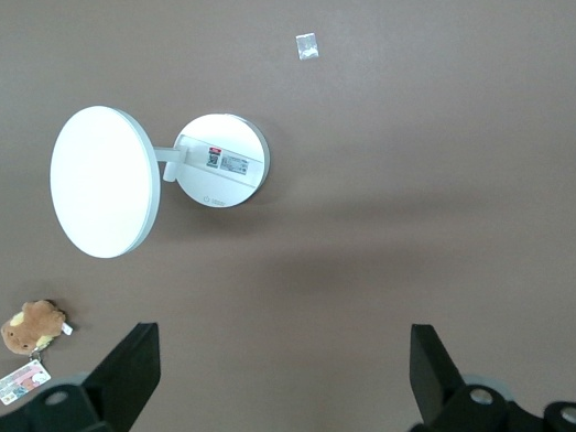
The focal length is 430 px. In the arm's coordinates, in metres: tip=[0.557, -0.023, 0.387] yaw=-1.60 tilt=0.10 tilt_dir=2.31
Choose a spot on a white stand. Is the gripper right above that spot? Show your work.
White stand: pixel (216, 160)
Going straight down, the gripper lands at: (328, 171)
Error right in the image: about -0.138 m
Error up in the image: about 0.019 m
Image right, in the arm's axes = (cos(yaw), sin(yaw)) = (cos(-1.60), sin(-1.60)) = (-0.029, -1.000)
Image up, in the arm's axes = (-sin(yaw), cos(yaw)) = (1.000, -0.029)
Move = error right * image right + error up * image up = -0.138 * (-0.029, -1.000) + 0.019 * (1.000, -0.029) = (0.023, 0.137) m
Target = tip + move = (0.557, -0.023) + (0.023, 0.137) = (0.580, 0.114) m
Distance to move = sqrt(0.023^2 + 0.137^2) = 0.139 m
Lined up (within 0.02 m)? 0.139 >= 0.02, so no
